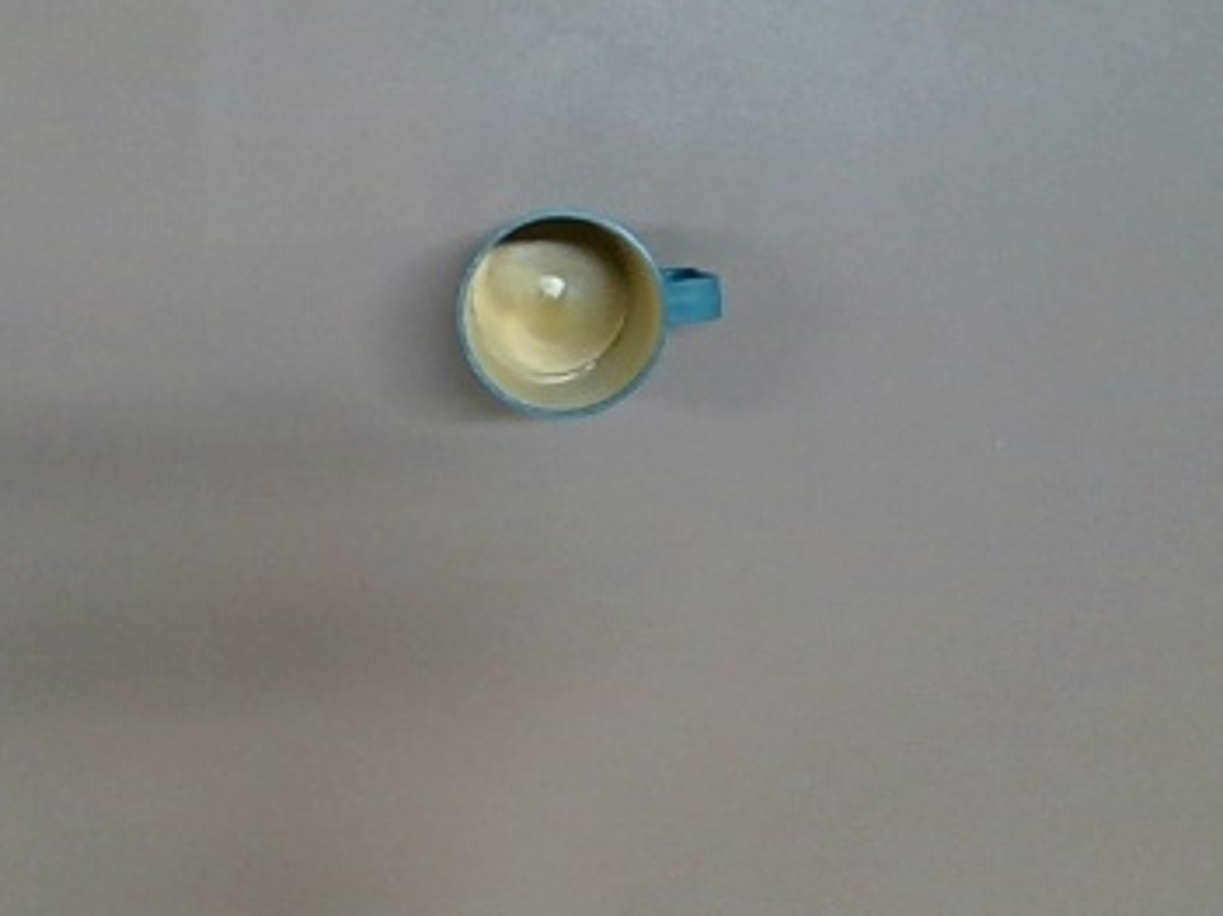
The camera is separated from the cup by 608 millimeters.
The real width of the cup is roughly 91 millimeters.
